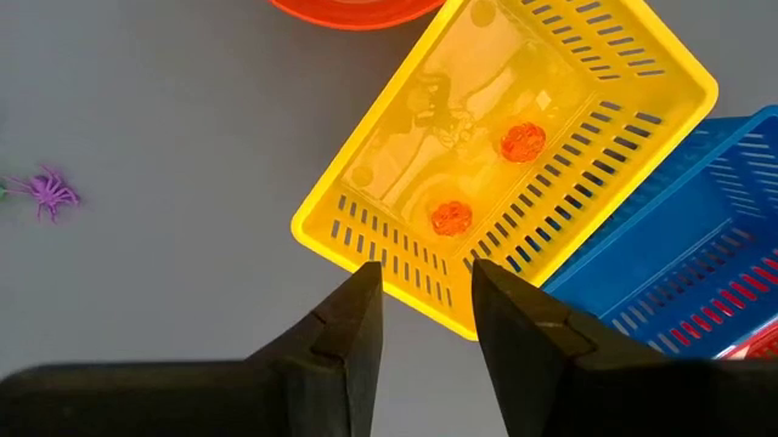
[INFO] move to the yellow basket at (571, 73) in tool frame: 0.086 m right, then 0.055 m up, then 0.121 m forward
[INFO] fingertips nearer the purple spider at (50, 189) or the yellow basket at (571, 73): the yellow basket
